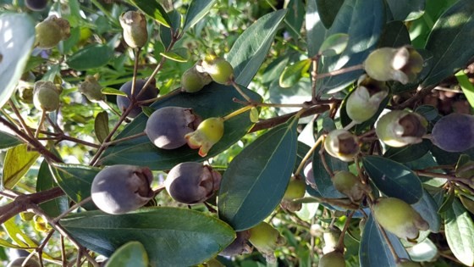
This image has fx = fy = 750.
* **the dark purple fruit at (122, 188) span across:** 0.5 inches
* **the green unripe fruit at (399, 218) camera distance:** 7.3 inches
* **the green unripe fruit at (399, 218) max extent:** 0.6 inches
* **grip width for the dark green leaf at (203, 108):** 0.8 inches
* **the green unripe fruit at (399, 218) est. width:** 0.3 inches
